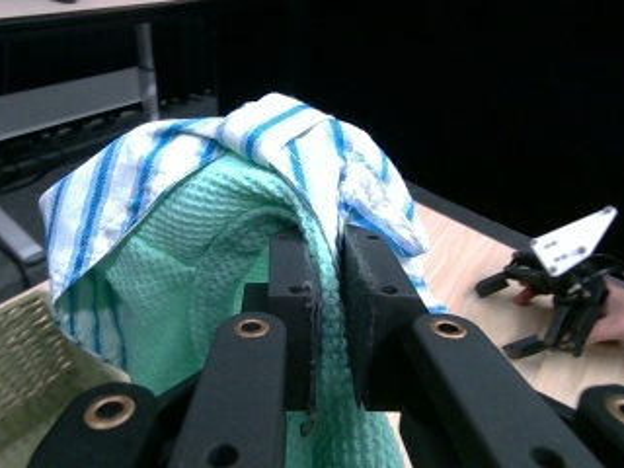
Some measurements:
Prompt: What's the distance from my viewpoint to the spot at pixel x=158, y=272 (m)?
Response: 0.13

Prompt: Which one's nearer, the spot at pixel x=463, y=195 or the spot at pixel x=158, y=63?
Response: spot at pixel x=463, y=195

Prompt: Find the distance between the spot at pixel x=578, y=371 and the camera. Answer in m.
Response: 0.50

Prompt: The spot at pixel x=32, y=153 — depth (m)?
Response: 1.83

